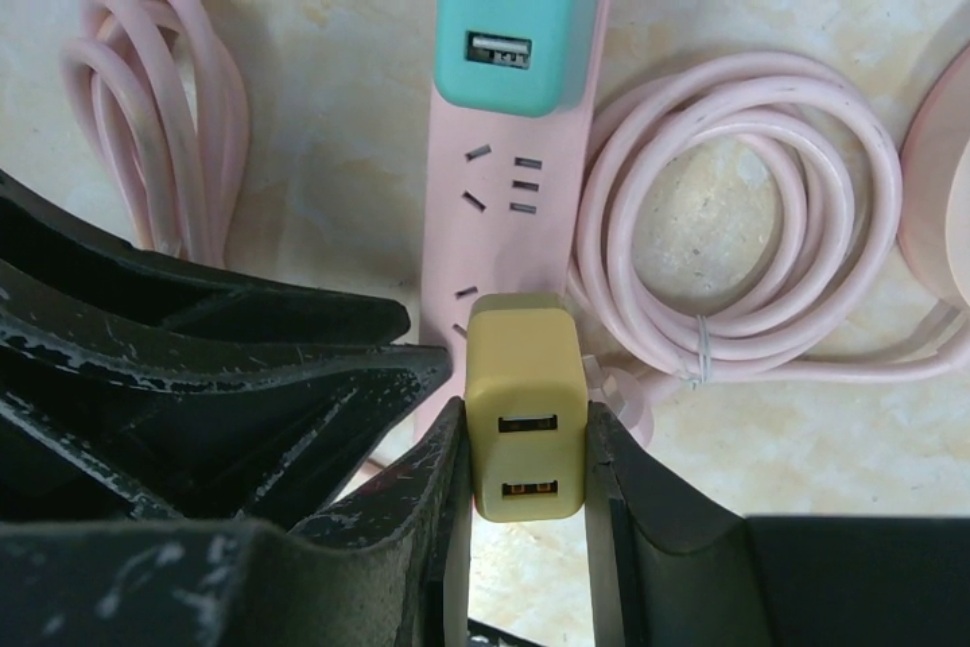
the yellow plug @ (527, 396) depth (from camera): 0.119 m
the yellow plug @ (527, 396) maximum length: 0.054 m
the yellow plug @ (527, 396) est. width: 0.025 m
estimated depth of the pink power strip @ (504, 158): 0.160 m
